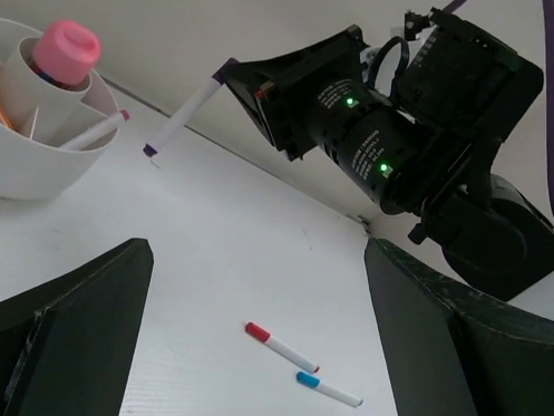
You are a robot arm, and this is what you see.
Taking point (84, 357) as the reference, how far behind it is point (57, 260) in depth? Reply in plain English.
My estimate is 29.6 centimetres.
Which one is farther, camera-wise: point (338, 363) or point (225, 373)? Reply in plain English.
Point (338, 363) is the more distant one.
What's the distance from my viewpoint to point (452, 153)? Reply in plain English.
About 26.5 centimetres.
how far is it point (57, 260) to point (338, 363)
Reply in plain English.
41.1 centimetres
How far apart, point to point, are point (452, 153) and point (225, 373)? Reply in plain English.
That's roughly 33.0 centimetres.
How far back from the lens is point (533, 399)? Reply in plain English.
Point (533, 399) sits about 5.7 centimetres away.
